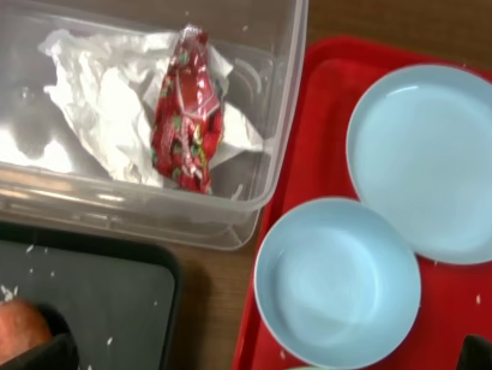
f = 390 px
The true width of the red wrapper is 49 mm.
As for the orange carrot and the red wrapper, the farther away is the red wrapper.
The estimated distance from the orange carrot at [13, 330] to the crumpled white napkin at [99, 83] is 185 mm.
